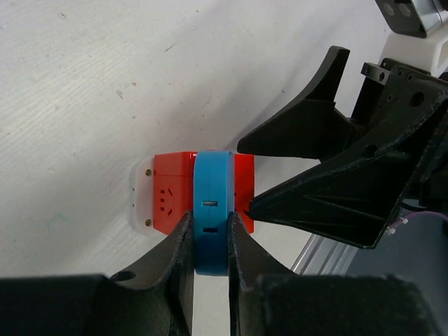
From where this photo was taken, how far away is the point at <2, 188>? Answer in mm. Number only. 185
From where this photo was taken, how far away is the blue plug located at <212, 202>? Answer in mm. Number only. 131
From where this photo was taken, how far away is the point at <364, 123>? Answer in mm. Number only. 217
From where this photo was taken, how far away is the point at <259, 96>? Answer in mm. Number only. 307
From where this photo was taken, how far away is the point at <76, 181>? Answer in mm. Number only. 208
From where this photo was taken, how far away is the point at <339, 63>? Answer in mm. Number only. 224
